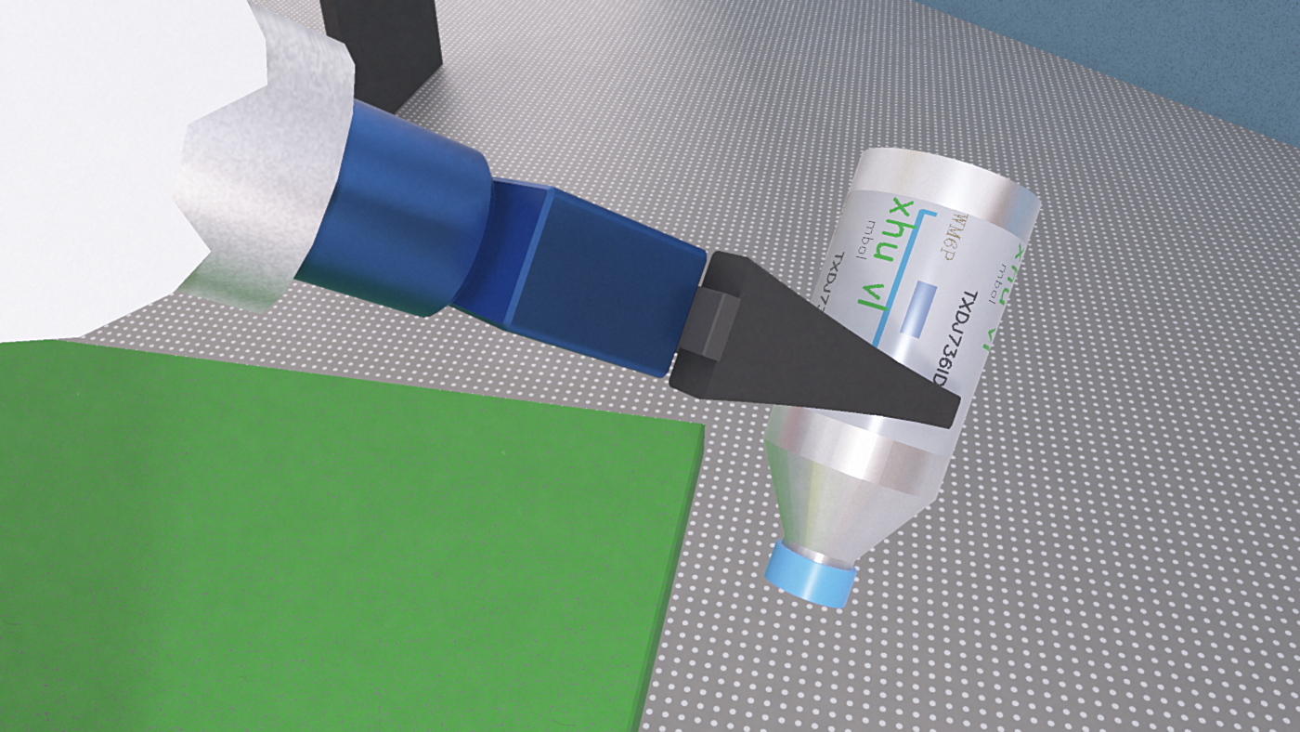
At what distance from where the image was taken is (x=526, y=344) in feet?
6.771

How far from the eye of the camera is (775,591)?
1553 millimetres

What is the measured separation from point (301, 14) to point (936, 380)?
384.5 centimetres

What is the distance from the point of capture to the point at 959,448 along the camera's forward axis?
71.25 inches

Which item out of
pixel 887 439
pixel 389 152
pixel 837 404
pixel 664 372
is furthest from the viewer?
pixel 887 439

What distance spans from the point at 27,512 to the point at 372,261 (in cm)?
50.1

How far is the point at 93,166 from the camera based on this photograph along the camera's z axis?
178mm

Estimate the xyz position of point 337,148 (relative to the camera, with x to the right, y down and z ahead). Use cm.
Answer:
(-6.4, -4.5, 20.6)

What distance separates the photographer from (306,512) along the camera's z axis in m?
0.603

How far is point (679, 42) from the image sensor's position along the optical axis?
3.436 metres

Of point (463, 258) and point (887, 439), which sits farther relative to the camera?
point (887, 439)

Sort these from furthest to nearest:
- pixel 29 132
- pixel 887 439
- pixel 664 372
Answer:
1. pixel 887 439
2. pixel 664 372
3. pixel 29 132

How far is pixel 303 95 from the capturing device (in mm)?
202

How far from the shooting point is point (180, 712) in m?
0.496

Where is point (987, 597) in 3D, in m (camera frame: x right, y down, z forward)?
(0.519, 0.356, 1.542)

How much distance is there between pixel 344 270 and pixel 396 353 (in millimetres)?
1867

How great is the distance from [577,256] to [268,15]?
8.3 cm

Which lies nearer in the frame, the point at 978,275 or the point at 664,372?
the point at 664,372

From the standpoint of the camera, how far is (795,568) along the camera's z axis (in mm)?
343

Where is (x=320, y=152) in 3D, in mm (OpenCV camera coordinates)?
(-67, -43, 204)

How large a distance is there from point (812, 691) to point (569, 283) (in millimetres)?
1298

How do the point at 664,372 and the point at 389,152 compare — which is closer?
the point at 389,152

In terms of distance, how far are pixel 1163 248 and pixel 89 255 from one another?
8.353ft
